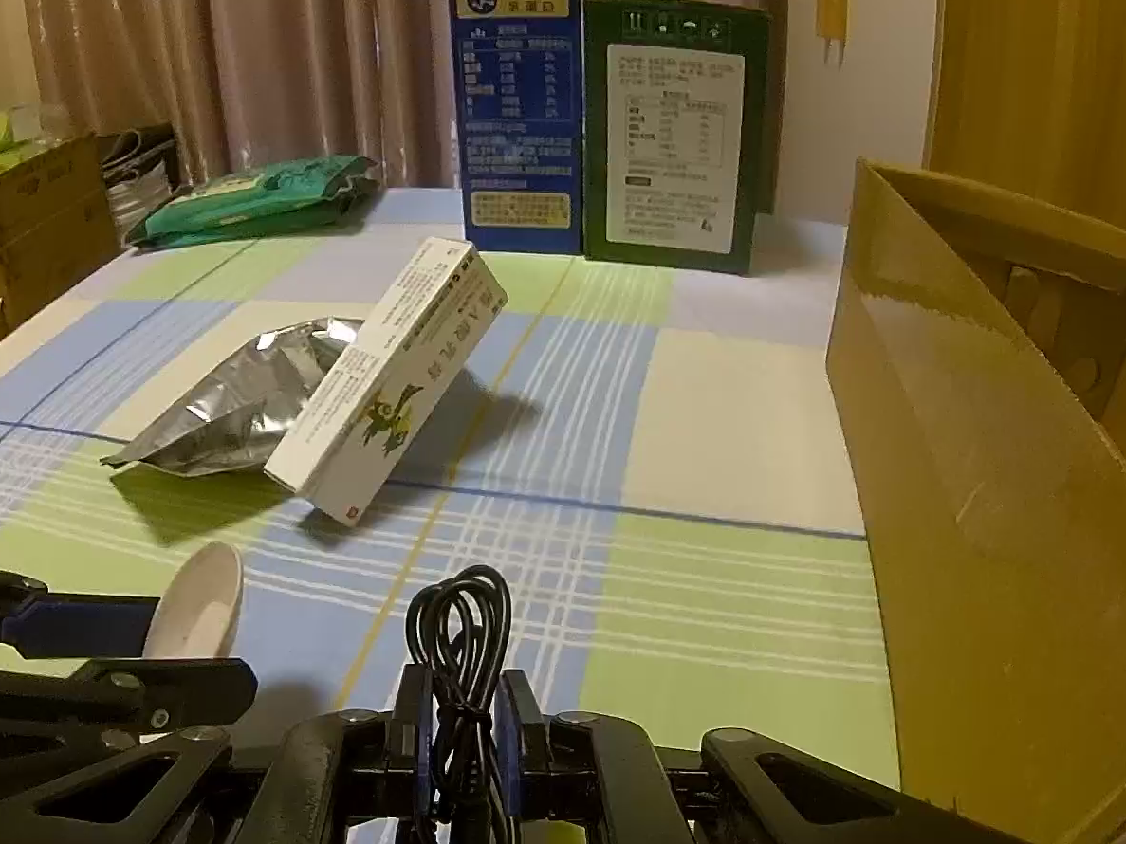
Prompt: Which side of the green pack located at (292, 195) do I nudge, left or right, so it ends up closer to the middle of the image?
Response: left

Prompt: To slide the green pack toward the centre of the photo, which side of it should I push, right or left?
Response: left

